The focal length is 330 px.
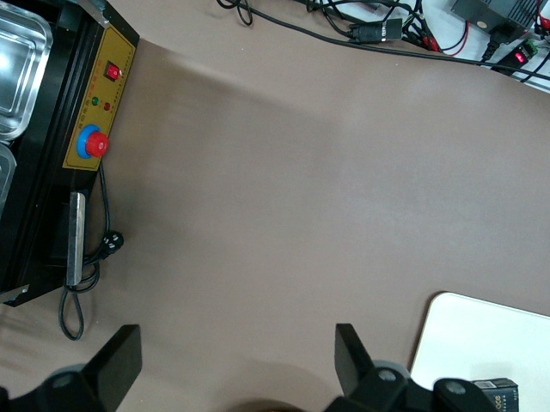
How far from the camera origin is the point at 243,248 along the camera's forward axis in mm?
590

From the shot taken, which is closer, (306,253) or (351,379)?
(351,379)

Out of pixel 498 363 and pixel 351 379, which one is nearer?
pixel 351 379

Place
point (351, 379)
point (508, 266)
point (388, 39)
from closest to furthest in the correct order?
point (351, 379) → point (388, 39) → point (508, 266)

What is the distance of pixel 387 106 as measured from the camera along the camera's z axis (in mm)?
582

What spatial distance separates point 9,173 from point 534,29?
31.29 inches

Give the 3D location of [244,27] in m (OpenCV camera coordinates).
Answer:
(-0.057, -0.316, 0.570)

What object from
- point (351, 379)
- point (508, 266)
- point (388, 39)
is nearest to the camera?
point (351, 379)

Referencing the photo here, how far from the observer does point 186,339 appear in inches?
23.57

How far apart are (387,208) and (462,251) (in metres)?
0.16

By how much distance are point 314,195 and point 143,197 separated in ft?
0.97

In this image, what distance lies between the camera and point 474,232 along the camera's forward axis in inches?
23.82

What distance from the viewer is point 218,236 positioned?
0.59 m

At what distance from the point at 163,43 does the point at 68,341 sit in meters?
0.55

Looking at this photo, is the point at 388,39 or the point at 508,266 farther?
the point at 508,266

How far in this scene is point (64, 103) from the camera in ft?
1.36

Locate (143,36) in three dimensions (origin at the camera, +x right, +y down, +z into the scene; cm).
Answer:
(-22.9, -29.9, 56.9)

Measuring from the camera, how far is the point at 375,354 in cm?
61.4

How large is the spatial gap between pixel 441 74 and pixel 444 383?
621 millimetres

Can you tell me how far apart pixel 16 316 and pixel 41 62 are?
0.45 m

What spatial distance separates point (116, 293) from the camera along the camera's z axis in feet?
1.94

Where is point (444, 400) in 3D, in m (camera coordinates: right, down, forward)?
(0.046, 0.052, 0.091)

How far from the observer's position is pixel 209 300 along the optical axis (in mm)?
595
